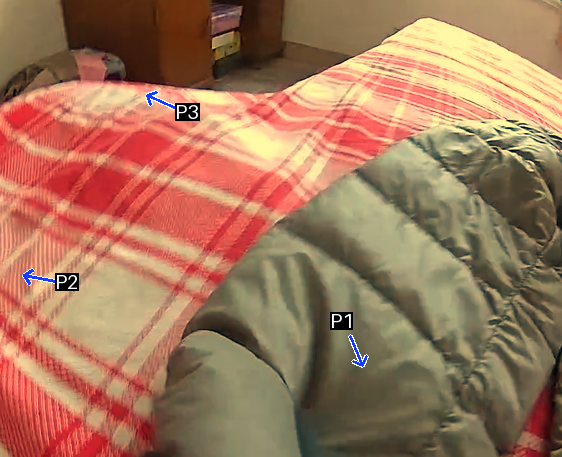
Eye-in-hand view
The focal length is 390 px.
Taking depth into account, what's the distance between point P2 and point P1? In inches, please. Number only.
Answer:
6.7
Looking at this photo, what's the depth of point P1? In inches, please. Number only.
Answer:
5.3
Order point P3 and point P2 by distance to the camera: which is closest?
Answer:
point P2
